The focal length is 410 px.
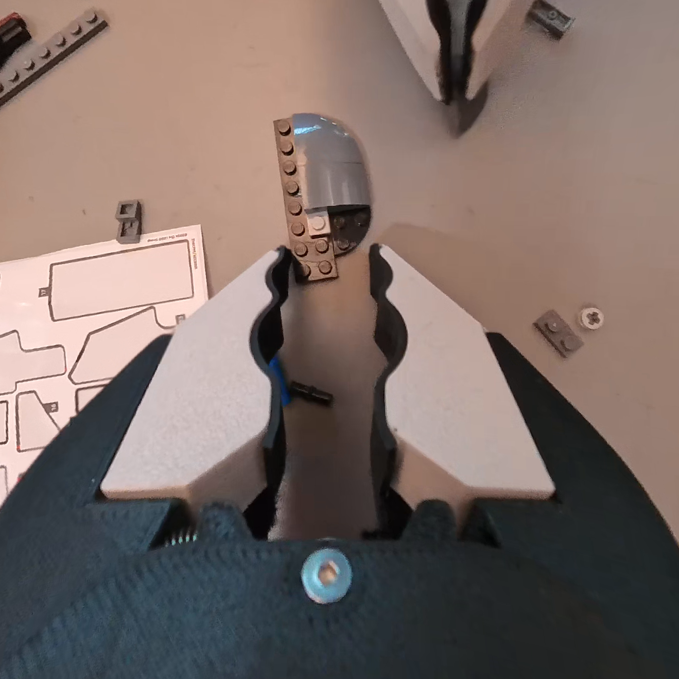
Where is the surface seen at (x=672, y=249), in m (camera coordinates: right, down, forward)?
(0.120, -0.033, 0.146)

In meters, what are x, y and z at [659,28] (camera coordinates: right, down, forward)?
(0.121, -0.118, 0.143)

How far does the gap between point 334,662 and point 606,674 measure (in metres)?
0.03

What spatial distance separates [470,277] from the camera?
0.15m

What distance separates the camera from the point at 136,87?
15.3cm

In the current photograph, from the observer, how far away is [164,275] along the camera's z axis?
0.508ft

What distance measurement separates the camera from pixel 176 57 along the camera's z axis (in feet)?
0.50

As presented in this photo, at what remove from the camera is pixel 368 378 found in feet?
0.51

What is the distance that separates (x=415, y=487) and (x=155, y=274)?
0.13 metres

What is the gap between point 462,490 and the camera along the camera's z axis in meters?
0.07

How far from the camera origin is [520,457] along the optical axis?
0.231 ft

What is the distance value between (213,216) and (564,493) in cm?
14.2

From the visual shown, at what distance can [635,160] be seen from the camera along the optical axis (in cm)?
14.6

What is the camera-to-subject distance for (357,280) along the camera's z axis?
153mm

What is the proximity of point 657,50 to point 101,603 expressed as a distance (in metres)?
0.22

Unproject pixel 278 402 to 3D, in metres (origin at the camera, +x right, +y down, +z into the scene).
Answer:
(-0.012, 0.011, 0.079)
